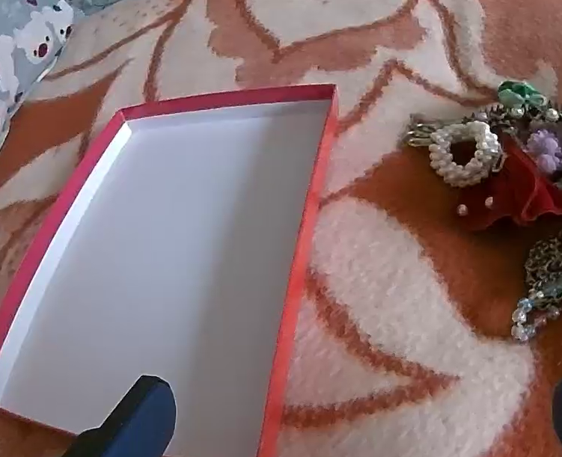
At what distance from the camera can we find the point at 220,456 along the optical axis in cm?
21.3

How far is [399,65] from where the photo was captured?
0.402 meters

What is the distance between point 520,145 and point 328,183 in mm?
137

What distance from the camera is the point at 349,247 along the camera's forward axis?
0.286 m

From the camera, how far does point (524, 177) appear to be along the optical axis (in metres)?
0.249

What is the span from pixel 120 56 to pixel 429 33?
0.352 m

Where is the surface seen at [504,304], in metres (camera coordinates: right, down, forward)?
(0.128, 0.044, 0.243)

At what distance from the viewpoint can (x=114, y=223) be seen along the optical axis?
35.2 centimetres

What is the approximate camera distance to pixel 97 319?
0.290 m

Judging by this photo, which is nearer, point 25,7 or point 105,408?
point 105,408

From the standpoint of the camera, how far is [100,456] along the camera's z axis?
0.079 meters

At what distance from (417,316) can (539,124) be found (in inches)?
6.90

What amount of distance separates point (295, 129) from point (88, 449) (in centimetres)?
31.4

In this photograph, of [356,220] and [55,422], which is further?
[356,220]

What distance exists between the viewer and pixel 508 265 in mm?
259

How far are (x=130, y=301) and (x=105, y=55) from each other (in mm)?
366

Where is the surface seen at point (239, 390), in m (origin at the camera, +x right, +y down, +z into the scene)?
(-0.024, 0.085, 0.235)

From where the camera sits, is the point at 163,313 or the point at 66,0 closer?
the point at 163,313

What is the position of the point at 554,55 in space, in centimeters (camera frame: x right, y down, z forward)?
(25.2, -17.1, 36.4)

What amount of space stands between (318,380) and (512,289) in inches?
5.02

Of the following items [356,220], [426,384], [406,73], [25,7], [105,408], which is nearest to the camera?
[426,384]

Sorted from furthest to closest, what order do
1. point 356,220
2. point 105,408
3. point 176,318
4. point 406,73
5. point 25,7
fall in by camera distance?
point 25,7 → point 406,73 → point 356,220 → point 176,318 → point 105,408

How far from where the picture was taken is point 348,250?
0.285 meters
